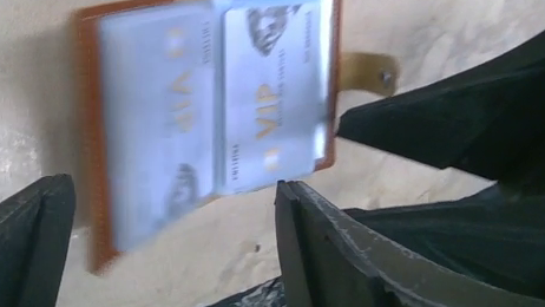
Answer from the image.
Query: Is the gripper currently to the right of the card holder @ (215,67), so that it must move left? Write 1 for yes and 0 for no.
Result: 0
